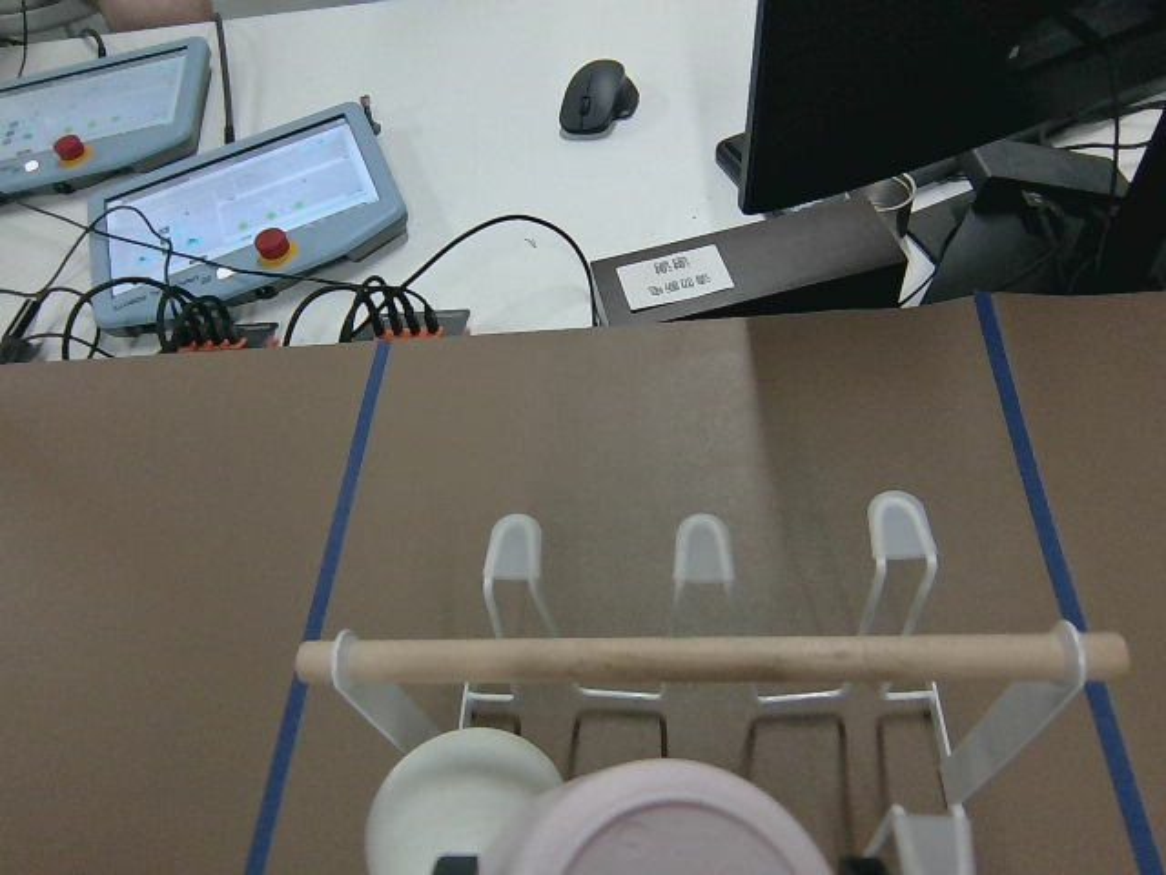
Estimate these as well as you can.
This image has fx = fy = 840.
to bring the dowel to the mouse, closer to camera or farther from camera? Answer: farther
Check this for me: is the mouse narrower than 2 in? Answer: no
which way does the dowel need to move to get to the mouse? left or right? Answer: left
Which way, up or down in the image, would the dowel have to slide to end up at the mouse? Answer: up
